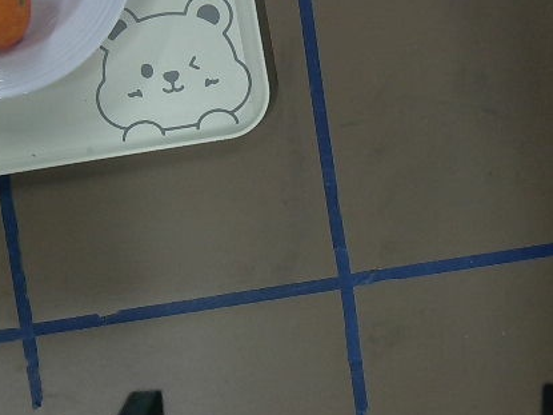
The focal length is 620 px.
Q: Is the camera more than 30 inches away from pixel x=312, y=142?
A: no
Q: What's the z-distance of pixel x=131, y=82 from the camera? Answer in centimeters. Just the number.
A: 46.7
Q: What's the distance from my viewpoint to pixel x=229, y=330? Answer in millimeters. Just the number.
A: 482
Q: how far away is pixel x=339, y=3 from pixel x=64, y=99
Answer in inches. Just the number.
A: 8.6
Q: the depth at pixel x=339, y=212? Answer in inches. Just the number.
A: 18.7
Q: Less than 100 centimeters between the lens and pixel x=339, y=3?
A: yes
